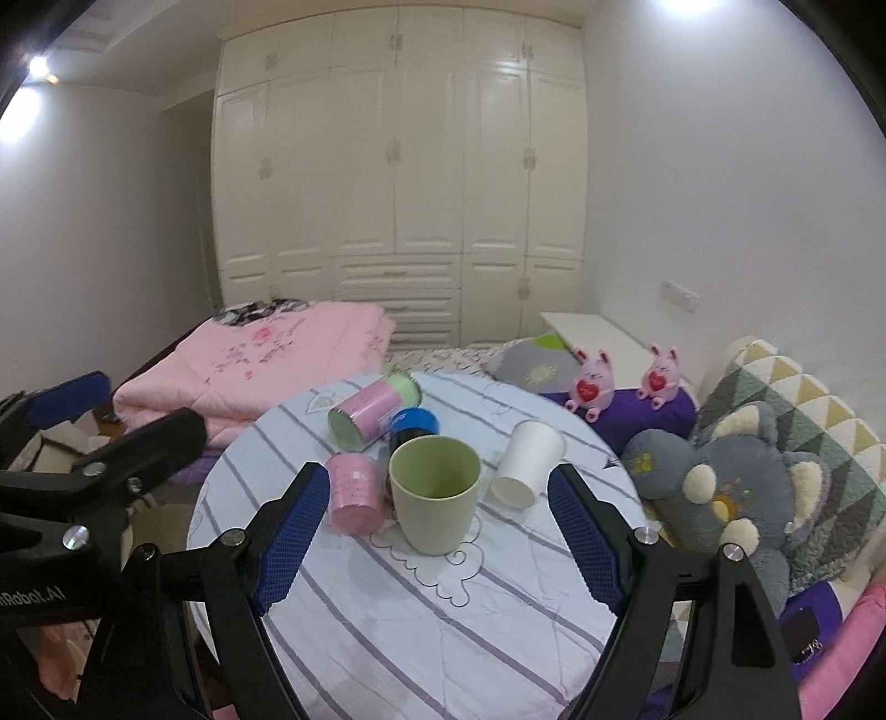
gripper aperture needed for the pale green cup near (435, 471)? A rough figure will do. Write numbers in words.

Seven centimetres.

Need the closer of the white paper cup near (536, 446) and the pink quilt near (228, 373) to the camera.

The white paper cup.

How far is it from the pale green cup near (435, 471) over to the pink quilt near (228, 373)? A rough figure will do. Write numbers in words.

Ninety-two centimetres.

